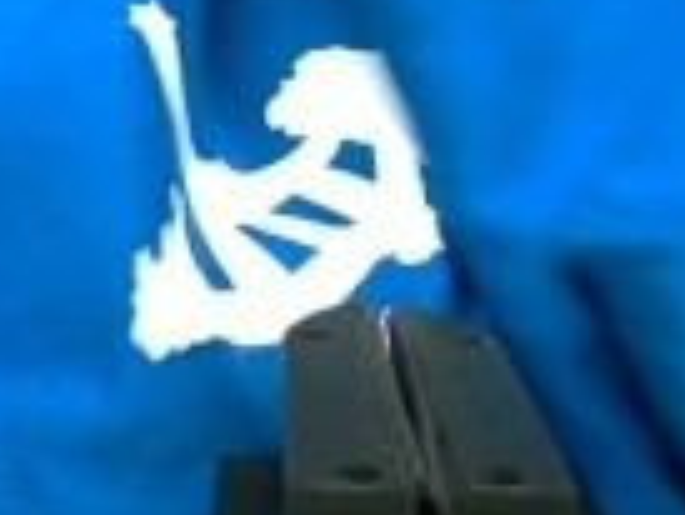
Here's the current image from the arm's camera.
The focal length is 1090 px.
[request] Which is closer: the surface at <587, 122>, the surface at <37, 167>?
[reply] The surface at <37, 167>.
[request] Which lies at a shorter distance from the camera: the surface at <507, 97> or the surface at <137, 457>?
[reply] The surface at <137, 457>.
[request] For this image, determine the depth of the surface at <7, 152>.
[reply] 4.5 inches.
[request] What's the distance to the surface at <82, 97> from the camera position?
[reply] 4.6 inches.
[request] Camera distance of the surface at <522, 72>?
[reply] 5.4 inches.
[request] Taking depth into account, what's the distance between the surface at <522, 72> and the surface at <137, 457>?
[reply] 2.8 inches.
